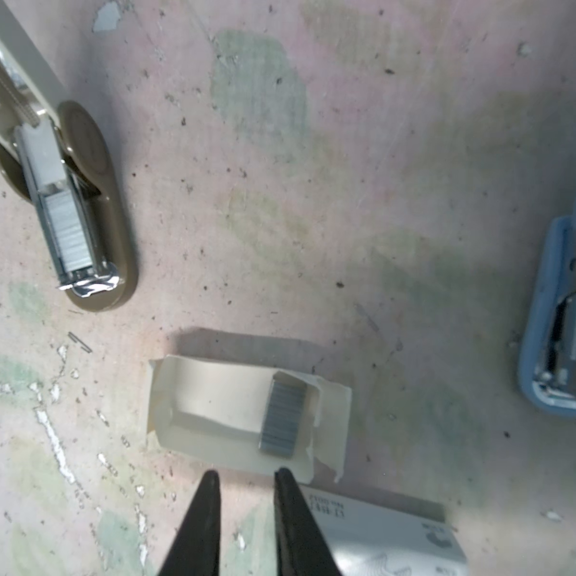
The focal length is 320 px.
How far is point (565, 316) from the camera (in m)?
0.100
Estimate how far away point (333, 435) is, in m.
0.116
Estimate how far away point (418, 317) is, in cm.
11.4
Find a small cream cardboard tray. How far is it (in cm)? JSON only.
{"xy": [208, 397], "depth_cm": 12.4}
